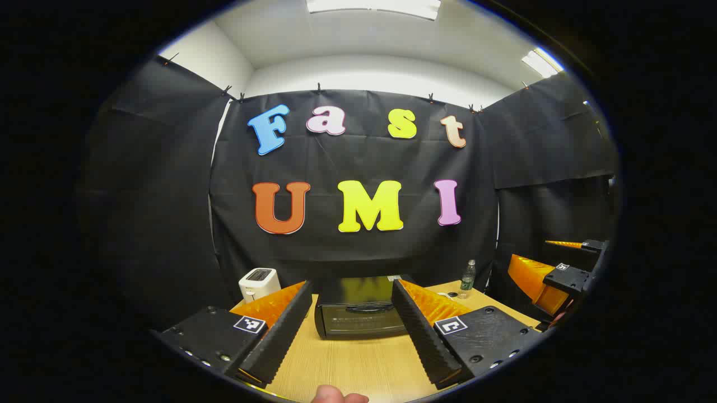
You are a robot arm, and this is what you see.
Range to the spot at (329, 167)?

0.942 m

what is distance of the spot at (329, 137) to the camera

0.943 m

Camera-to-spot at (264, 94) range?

0.900 m

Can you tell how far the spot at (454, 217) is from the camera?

0.986 m

